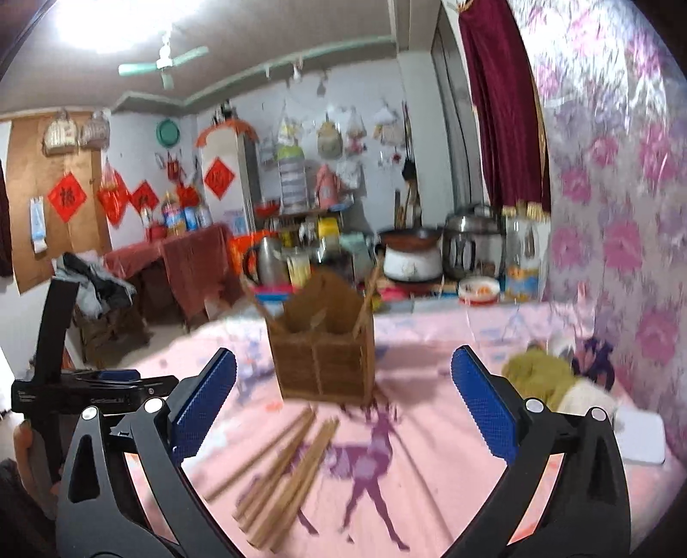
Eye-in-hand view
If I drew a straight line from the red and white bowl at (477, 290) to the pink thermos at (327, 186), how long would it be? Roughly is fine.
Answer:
About 173 cm
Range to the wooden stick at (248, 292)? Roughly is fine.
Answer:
About 33 cm
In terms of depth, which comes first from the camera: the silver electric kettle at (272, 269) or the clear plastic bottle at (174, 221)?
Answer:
The silver electric kettle
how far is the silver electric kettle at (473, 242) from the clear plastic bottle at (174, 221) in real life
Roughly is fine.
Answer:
About 188 cm
